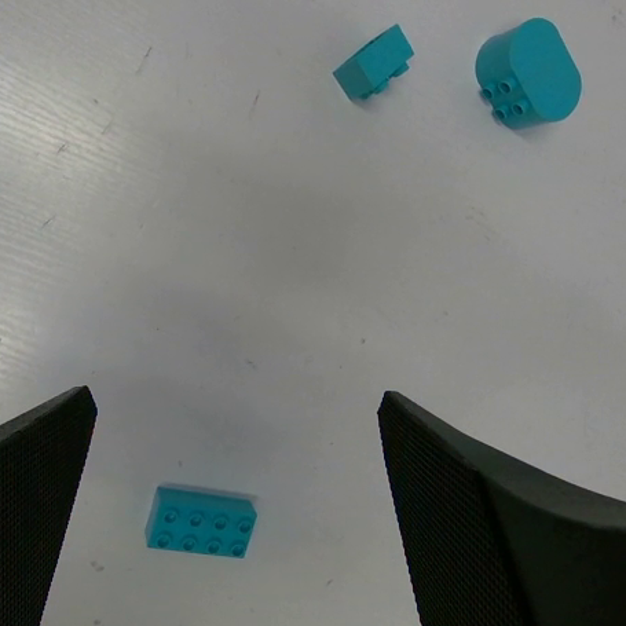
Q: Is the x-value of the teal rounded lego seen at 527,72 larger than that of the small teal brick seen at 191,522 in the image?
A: Yes.
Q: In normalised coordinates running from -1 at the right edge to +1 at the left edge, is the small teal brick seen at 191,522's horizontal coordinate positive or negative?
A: Positive.
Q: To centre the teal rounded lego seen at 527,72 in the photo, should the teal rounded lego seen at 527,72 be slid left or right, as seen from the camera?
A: Left.
